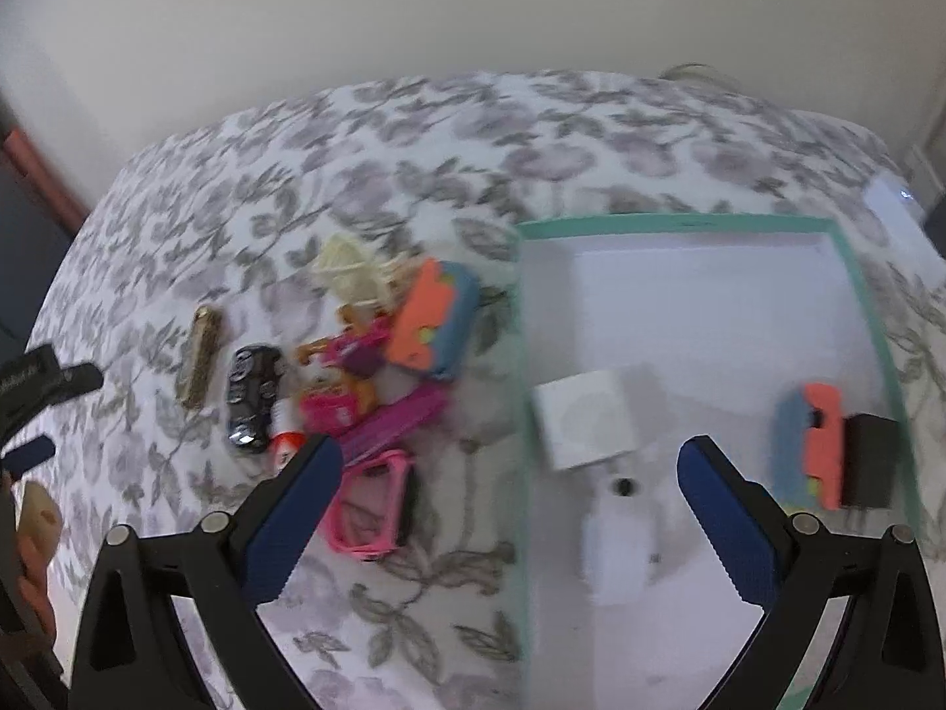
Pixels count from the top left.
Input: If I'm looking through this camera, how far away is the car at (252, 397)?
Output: ~21.4 cm.
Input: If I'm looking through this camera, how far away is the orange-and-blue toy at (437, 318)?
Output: ~22.7 cm.
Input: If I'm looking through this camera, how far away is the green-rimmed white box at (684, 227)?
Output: ~23.5 cm.
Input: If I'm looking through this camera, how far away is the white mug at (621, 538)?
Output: ~16.2 cm.
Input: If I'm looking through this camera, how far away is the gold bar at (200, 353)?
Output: ~24.4 cm.
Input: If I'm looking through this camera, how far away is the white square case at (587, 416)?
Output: ~18.1 cm.
